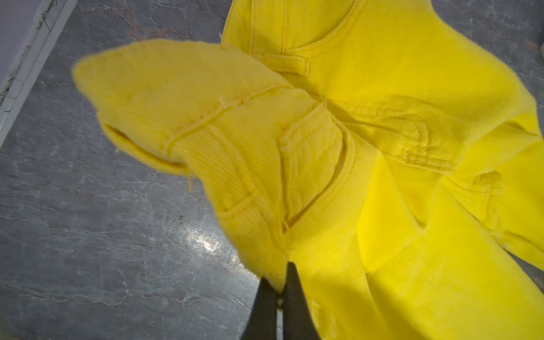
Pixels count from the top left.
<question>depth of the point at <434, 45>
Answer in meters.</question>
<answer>0.156 m or so.</answer>
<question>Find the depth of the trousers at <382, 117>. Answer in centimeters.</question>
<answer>The trousers at <382, 117> sits about 17.4 cm away.</answer>
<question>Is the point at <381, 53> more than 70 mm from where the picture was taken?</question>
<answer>yes</answer>
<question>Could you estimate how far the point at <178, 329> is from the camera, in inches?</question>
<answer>About 7.5 in.</answer>
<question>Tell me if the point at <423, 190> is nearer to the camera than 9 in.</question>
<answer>yes</answer>
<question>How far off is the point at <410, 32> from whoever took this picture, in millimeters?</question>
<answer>That's 157 mm.</answer>
